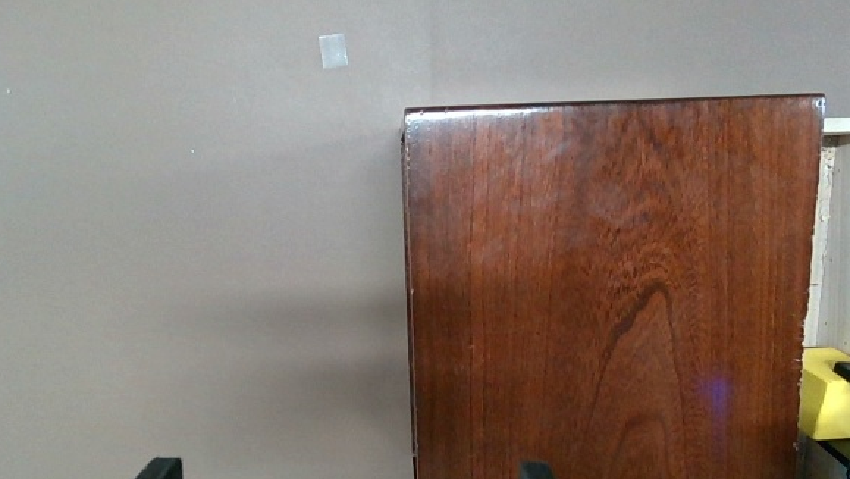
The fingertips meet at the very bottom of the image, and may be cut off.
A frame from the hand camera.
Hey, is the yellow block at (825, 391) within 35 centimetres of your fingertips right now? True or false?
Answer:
false
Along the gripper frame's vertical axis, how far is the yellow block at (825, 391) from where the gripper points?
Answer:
down 6.2 centimetres
